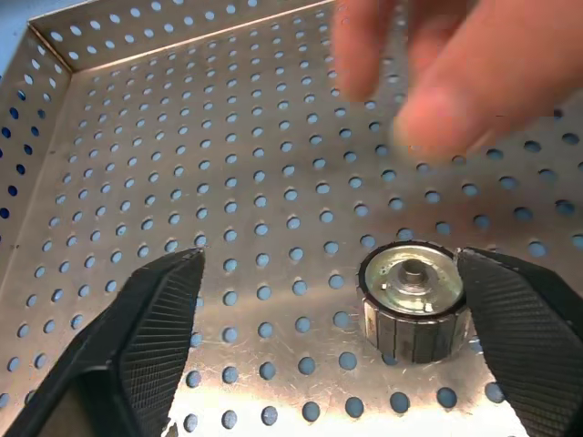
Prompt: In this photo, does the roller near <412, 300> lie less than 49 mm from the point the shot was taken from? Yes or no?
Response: no

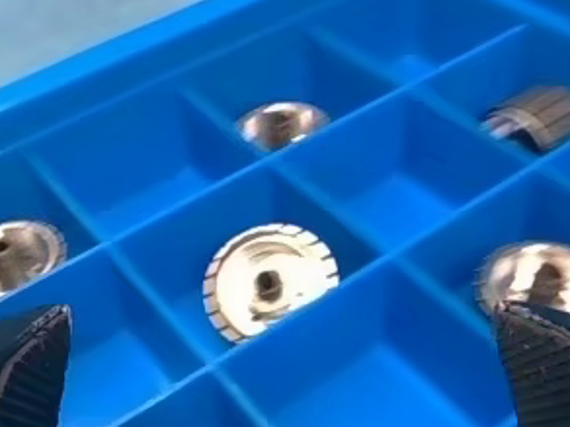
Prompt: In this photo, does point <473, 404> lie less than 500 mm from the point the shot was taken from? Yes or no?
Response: yes

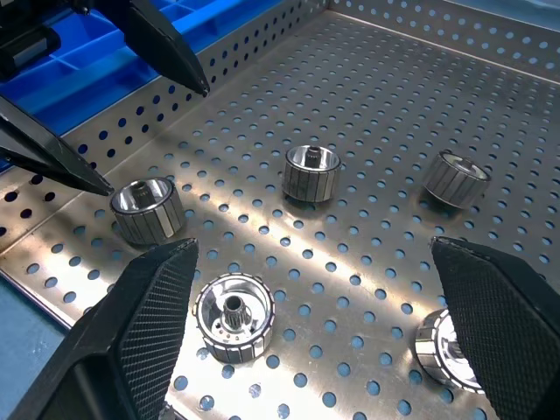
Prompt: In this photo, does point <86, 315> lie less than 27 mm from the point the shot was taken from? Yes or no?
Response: no

